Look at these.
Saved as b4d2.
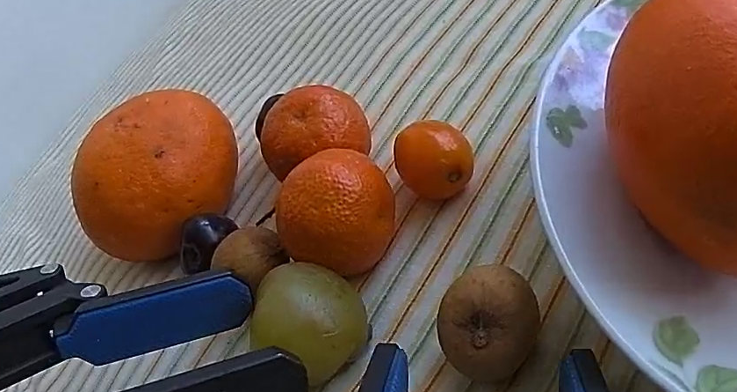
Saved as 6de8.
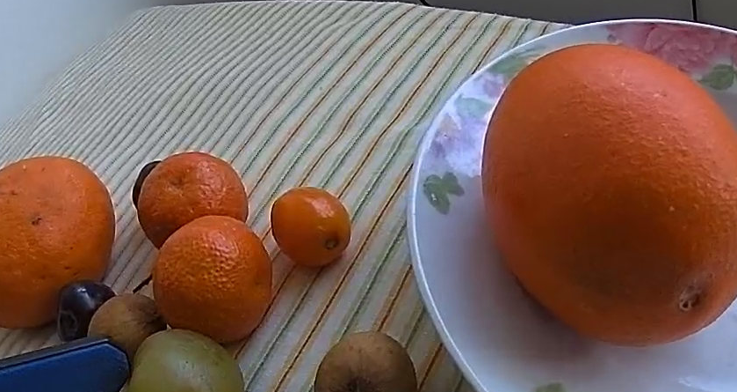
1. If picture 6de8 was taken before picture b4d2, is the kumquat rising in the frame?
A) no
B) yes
B)
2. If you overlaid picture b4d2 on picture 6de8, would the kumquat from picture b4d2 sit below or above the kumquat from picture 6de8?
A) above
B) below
A)
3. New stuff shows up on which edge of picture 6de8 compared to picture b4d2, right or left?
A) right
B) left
A)
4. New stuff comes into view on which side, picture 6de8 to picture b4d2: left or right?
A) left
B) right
A)
